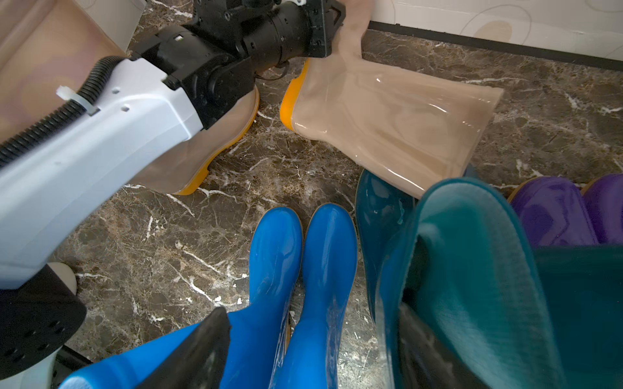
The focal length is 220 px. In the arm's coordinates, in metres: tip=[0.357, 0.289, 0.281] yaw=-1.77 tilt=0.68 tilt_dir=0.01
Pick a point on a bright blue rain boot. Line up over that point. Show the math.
Bright blue rain boot: at (329, 257)
Where the gripper would land: (336, 264)
Error right in the image ≈ -0.009 m
Error up in the image ≈ 0.009 m
Image right, in the arm's axes = (cos(yaw), sin(yaw)) = (cos(-1.77), sin(-1.77)) = (-0.198, -0.980)
Image up, in the arm's axes = (-sin(yaw), cos(yaw)) = (0.980, -0.198)
Move = error right · image right + error up · image up = -0.009 · (-0.198, -0.980) + 0.009 · (0.980, -0.198) = (0.011, 0.007) m
New position = tip + move = (0.357, 0.289) + (0.011, 0.007) = (0.368, 0.296) m
Length of the move = √(0.011² + 0.007²) = 0.013 m
Lined up before moving (within 0.02 m)? 0.013 < 0.02, so yes
